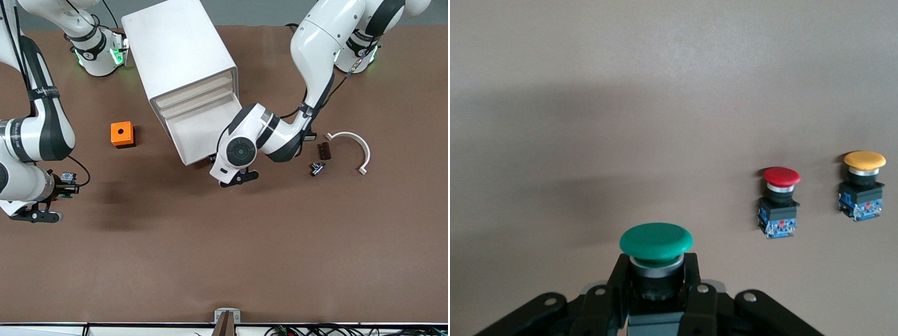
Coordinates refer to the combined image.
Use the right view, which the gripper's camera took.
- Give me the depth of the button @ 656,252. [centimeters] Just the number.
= 13.0
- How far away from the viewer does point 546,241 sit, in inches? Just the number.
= 12.1
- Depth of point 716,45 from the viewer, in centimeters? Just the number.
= 26.1
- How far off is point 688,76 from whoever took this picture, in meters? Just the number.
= 0.267
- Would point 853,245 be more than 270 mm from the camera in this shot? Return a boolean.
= True
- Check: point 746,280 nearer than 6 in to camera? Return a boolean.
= False
